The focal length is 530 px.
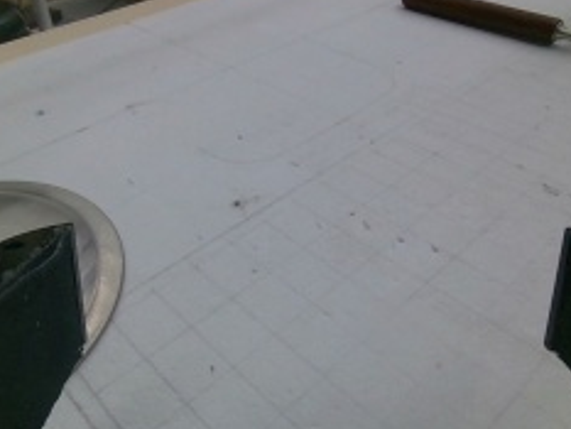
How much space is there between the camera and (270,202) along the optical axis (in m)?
0.252

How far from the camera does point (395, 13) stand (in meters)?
0.452

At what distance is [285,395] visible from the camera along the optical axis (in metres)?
0.173

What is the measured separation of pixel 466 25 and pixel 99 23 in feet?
0.984

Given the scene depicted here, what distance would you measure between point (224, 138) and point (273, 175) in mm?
46

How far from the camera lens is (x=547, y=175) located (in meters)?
0.270

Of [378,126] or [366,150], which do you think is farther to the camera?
[378,126]

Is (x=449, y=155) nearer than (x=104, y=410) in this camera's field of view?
No

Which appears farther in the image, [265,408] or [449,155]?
[449,155]

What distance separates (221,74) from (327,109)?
8.4 centimetres

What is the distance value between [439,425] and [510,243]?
96mm

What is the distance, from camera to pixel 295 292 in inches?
8.17

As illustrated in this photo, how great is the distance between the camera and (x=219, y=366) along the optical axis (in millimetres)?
181

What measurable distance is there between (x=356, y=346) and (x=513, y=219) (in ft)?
0.345

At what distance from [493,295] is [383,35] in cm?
26.6

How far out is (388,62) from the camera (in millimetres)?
376

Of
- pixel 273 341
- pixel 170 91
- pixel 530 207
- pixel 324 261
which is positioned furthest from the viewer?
pixel 170 91

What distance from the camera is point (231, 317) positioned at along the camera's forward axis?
198 mm

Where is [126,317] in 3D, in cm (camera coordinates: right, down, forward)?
(-6.0, 3.9, 19.8)

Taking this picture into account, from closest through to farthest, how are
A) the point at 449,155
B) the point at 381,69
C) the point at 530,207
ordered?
the point at 530,207 → the point at 449,155 → the point at 381,69

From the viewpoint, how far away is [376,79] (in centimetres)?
35.5

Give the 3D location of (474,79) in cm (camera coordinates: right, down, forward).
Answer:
(12.3, -8.8, 35.5)

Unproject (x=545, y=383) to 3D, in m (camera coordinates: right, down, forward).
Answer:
(0.085, 0.056, 0.177)
